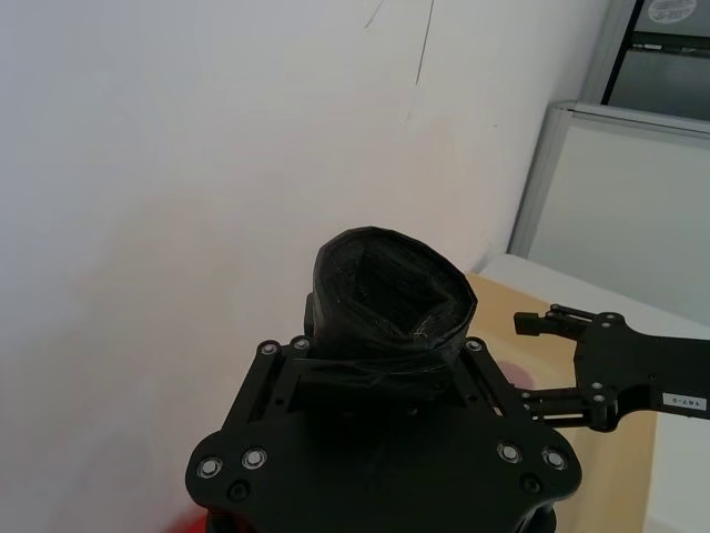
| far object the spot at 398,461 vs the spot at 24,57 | The spot at 24,57 |
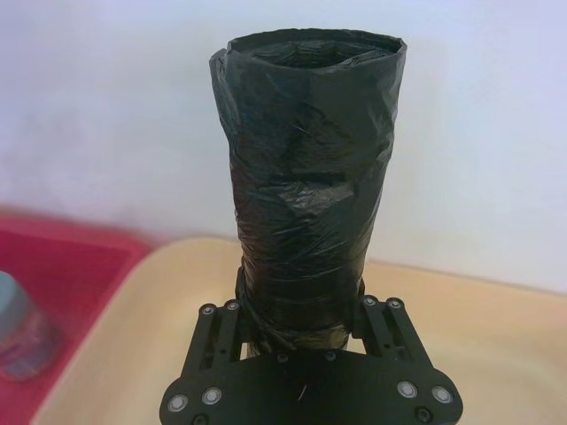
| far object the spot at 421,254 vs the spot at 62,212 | The spot at 62,212 |
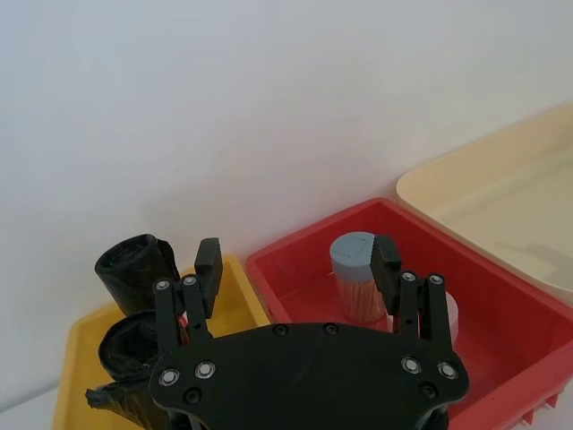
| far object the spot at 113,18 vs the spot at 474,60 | The spot at 474,60 |
